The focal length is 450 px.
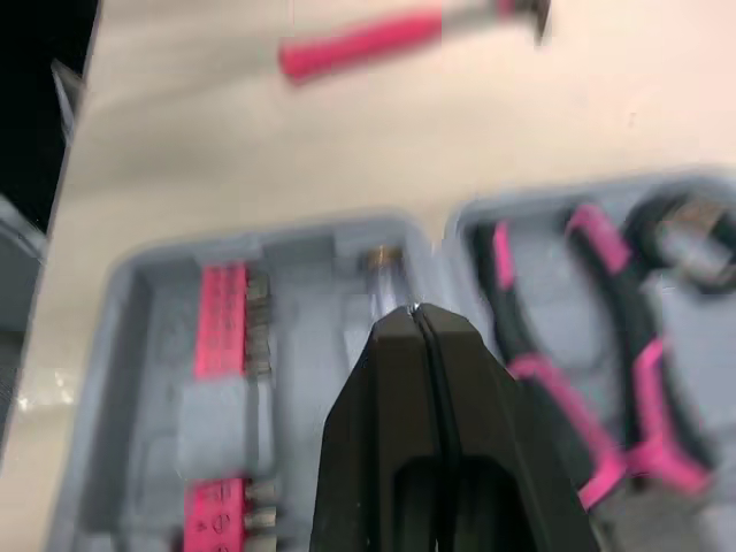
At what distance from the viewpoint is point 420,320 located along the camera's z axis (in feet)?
0.280

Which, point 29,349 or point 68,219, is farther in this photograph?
point 68,219

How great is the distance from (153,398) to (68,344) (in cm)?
5.2

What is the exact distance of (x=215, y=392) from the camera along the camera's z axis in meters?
0.144

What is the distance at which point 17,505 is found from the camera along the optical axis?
0.146 m

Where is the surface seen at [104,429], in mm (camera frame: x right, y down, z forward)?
(-83, 47, 140)

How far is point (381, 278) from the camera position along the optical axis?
6.70 inches

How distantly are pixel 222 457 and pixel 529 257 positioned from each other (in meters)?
0.128

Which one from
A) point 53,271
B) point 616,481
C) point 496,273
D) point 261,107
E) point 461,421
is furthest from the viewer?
point 261,107

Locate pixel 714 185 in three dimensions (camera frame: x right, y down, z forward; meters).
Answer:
(0.135, -0.036, 0.177)

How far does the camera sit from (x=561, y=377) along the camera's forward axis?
0.478 ft

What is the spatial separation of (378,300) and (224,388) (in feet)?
0.198

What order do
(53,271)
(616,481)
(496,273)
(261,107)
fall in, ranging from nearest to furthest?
(616,481)
(496,273)
(53,271)
(261,107)

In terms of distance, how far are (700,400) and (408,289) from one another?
0.098 metres

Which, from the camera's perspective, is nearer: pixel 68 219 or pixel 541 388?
pixel 541 388

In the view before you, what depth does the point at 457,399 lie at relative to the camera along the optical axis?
0.209 feet

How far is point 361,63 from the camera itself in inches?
10.78

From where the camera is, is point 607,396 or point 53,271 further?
point 53,271

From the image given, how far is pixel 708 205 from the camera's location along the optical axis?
0.580ft

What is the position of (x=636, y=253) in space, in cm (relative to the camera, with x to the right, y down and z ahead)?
(9.9, -0.9, 16.9)

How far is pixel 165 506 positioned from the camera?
13.4cm

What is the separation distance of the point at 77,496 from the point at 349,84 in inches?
9.12

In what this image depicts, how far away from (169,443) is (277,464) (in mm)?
41
